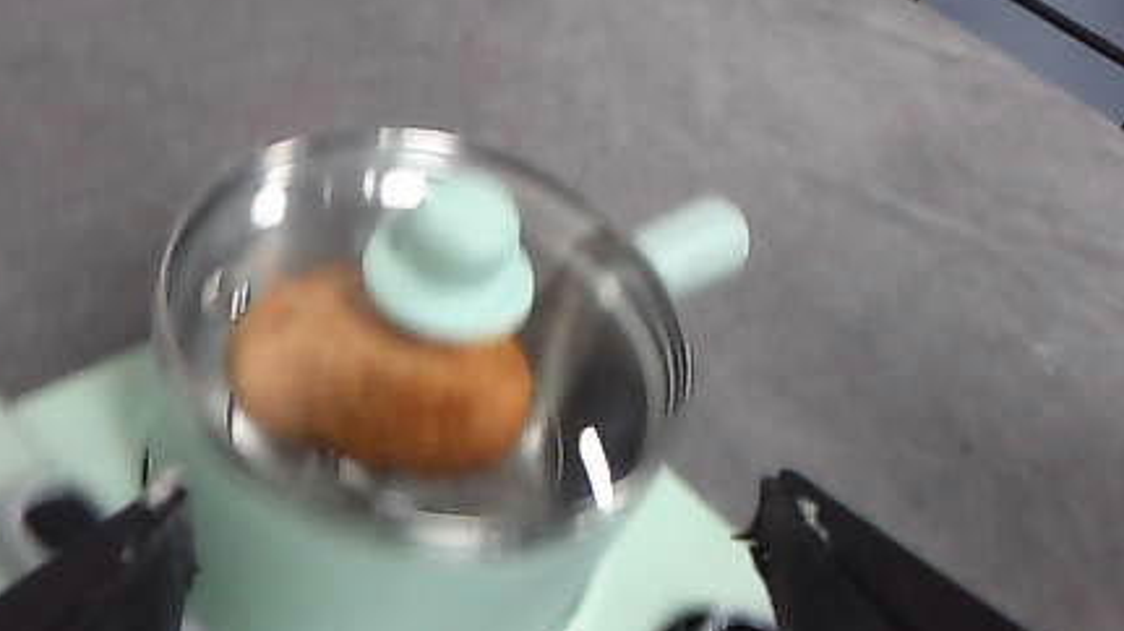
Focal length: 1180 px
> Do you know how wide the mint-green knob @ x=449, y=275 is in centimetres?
4.3 cm
